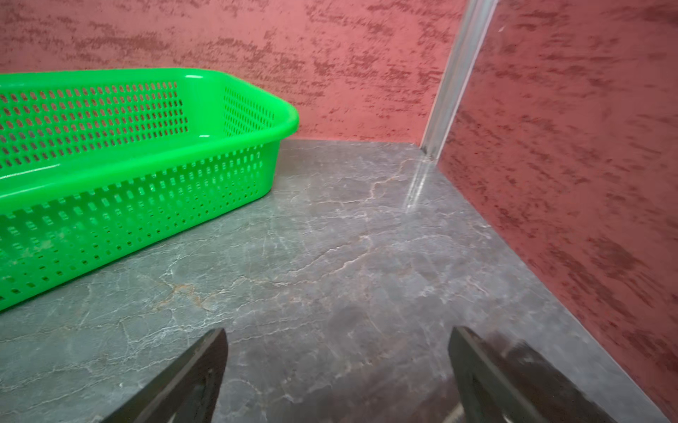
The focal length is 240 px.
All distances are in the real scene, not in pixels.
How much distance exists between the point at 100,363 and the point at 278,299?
0.392 feet

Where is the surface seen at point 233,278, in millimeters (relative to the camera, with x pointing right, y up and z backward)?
(-92, -59, -216)

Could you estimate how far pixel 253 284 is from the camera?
213 mm

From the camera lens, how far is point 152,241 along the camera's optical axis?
0.22m

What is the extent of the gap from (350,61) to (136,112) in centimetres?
34.2

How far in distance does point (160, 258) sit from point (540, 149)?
463mm

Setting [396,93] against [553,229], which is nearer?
[553,229]

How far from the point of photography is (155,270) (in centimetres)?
21.4

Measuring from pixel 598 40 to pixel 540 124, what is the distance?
0.290 feet

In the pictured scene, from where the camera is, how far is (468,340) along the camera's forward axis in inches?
3.35

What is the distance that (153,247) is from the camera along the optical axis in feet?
0.76

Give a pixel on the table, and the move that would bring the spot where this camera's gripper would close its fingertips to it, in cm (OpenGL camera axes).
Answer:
(330, 237), offset (-0.6, 2.0, -17.1)

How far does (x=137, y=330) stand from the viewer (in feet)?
0.58

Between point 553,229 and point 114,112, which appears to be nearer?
point 553,229

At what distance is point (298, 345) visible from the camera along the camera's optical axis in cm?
17.8

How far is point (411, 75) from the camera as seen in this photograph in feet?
1.49

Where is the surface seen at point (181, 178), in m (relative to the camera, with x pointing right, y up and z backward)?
(-0.129, 0.024, -0.199)

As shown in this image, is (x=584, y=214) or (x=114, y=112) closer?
(x=584, y=214)
